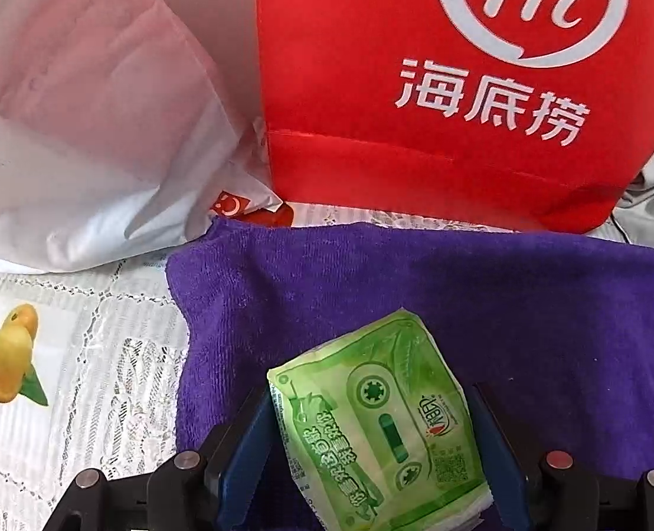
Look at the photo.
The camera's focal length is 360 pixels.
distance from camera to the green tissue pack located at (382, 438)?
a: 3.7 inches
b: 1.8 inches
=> a
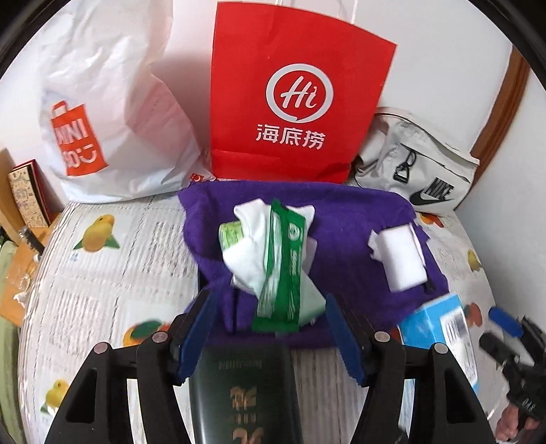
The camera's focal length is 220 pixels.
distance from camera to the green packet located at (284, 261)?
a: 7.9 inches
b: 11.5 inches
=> a
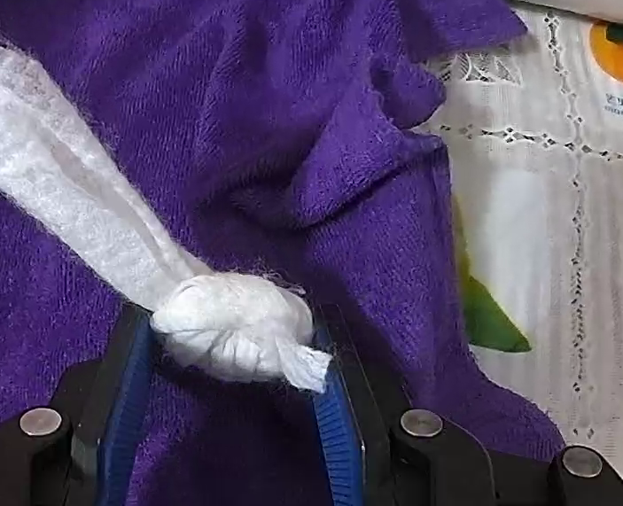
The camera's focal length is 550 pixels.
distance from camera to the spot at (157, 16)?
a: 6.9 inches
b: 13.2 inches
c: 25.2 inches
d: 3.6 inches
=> a
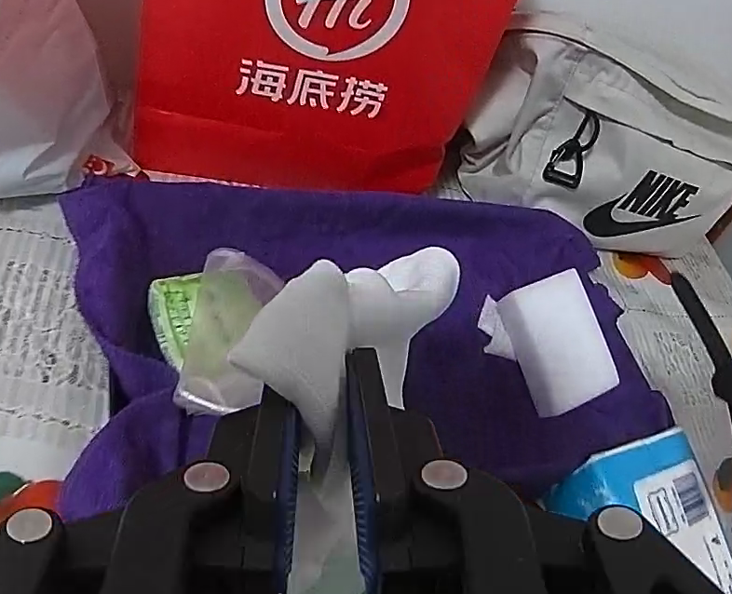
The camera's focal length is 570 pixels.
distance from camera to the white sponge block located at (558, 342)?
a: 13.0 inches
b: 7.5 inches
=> a
